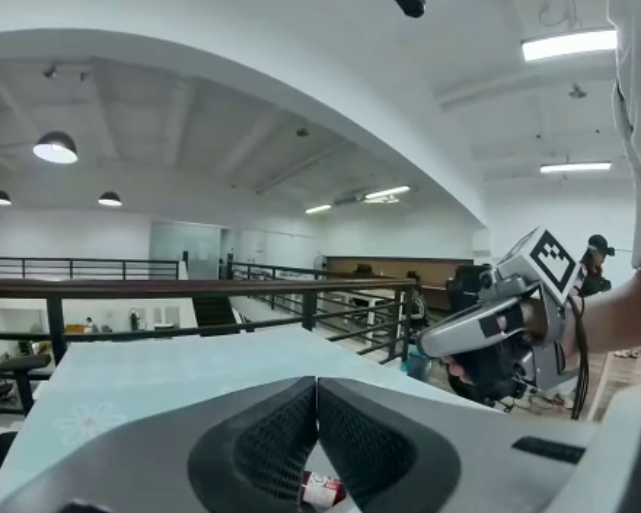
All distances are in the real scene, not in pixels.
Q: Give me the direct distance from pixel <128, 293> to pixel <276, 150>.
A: around 4.64 m
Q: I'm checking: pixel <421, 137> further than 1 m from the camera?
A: yes
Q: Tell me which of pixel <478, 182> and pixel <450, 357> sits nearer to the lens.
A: pixel <450, 357>
